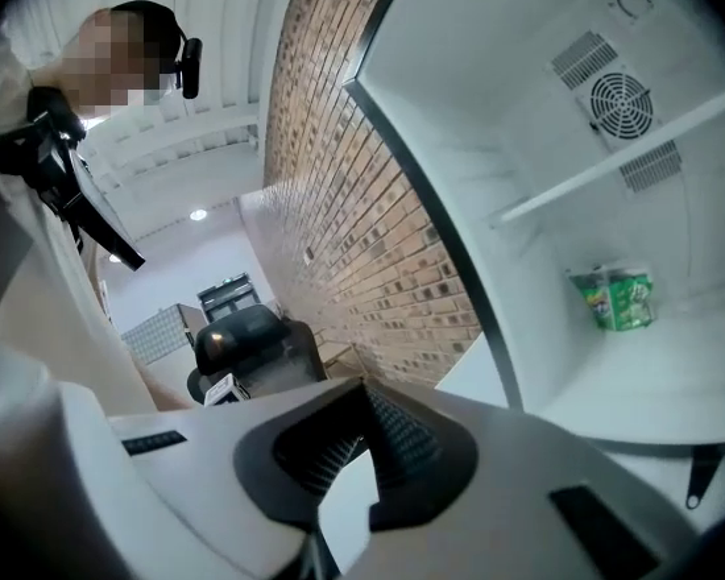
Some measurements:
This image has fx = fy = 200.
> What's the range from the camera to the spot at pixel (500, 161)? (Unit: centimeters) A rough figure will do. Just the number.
19
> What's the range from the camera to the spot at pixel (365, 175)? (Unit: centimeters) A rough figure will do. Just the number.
67
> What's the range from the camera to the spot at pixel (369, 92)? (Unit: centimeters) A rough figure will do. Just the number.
14
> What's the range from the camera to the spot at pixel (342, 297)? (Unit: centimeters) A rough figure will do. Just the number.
138
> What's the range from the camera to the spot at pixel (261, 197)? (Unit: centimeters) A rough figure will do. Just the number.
217
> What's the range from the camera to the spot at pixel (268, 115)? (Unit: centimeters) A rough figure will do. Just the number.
110
